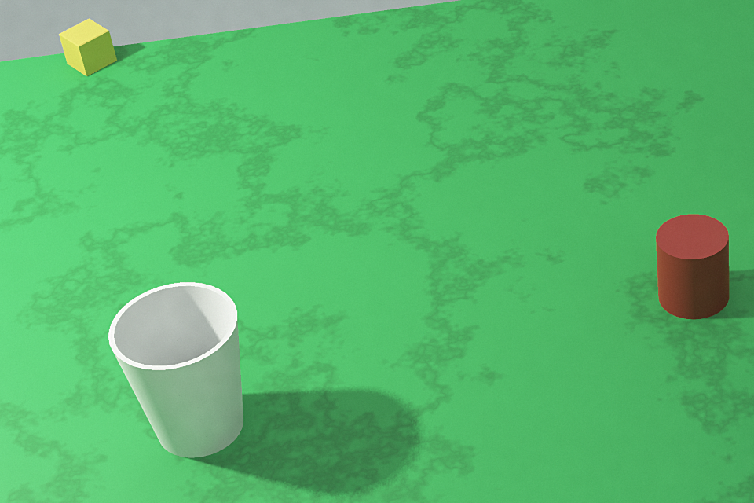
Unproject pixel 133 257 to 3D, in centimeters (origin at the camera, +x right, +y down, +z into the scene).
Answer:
(-16.1, 0.4, 117.4)

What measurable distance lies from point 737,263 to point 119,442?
0.390 m

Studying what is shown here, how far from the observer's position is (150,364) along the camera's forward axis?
1.029 metres

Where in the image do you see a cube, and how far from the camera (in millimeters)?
[88, 47], 1345 millimeters

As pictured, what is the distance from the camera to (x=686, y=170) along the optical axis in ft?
3.829

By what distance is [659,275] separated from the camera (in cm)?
105.4

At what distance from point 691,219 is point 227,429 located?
11.84 inches

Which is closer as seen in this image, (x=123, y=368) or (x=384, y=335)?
(x=123, y=368)

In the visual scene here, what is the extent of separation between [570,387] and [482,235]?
0.155 metres

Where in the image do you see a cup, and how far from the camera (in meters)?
[195, 388], 0.977 meters

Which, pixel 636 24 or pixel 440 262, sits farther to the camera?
pixel 636 24

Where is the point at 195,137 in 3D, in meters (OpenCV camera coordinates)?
(-0.131, -0.081, 1.272)

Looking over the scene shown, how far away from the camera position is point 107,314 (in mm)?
1131

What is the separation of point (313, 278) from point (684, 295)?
0.781 feet

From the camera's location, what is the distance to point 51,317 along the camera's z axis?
113.6cm

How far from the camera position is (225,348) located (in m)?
0.975

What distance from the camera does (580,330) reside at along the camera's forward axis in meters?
1.060

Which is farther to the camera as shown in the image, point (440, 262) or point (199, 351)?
point (440, 262)

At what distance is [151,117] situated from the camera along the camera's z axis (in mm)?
1300
